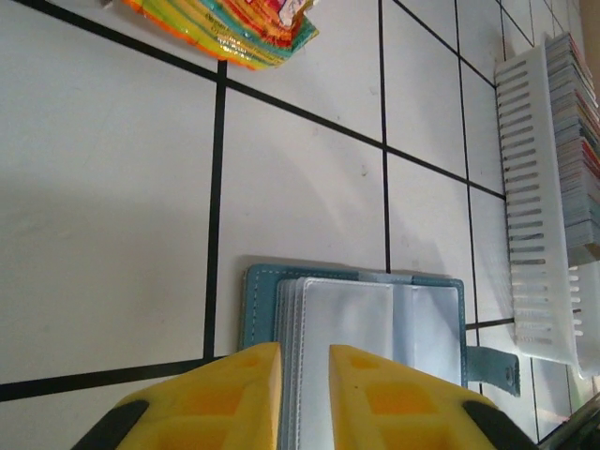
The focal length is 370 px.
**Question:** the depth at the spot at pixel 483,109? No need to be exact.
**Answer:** Roughly 0.30 metres.

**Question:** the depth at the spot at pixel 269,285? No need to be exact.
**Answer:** Roughly 0.13 metres.

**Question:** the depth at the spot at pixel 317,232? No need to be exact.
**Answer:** Roughly 0.16 metres.

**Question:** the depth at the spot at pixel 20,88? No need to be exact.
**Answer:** Roughly 0.09 metres.

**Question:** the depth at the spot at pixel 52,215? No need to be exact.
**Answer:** Roughly 0.10 metres.

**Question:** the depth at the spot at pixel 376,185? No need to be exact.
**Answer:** Roughly 0.19 metres.

